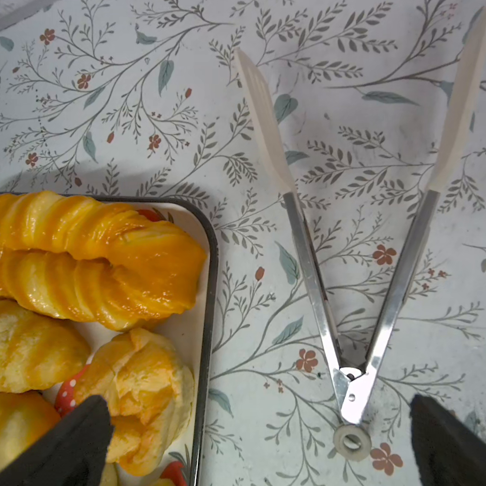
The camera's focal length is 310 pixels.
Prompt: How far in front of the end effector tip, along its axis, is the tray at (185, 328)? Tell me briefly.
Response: The gripper's remaining advance to be level with the tray at (185, 328) is 132 mm.

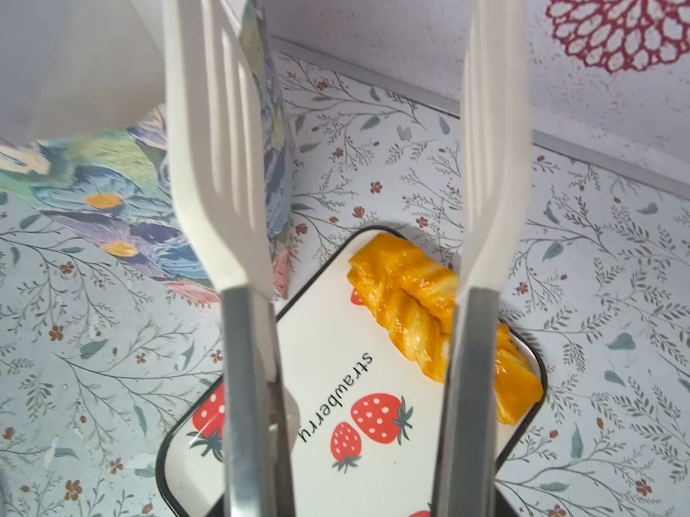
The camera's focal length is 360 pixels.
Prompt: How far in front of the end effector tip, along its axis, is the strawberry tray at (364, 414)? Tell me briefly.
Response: The gripper's remaining advance to be level with the strawberry tray at (364, 414) is 219 mm.

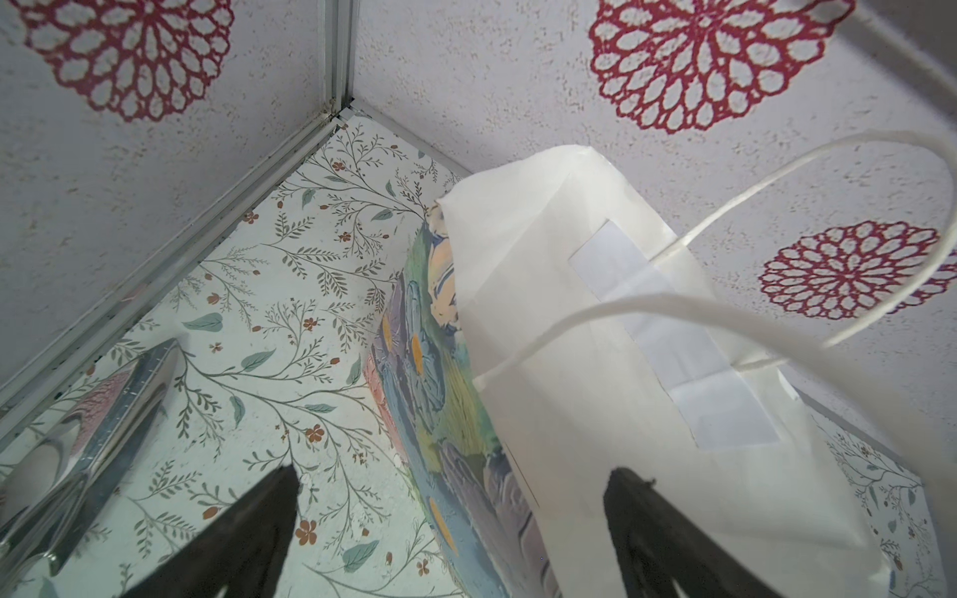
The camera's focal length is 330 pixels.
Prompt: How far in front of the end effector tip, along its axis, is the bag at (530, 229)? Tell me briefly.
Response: The gripper's remaining advance to be level with the bag at (530, 229) is 173 mm.

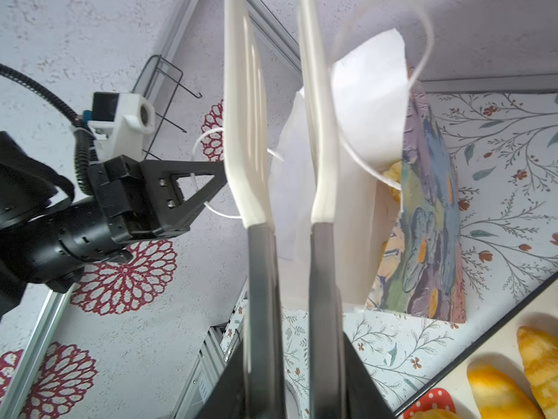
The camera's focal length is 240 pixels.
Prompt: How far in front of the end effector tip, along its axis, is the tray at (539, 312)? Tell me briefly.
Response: The gripper's remaining advance to be level with the tray at (539, 312) is 133 mm.

